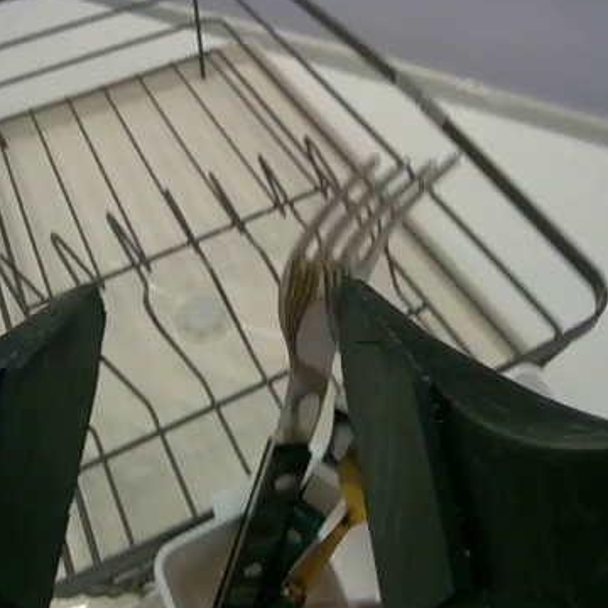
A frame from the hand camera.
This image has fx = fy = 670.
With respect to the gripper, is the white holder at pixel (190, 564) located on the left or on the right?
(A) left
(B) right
(A) left
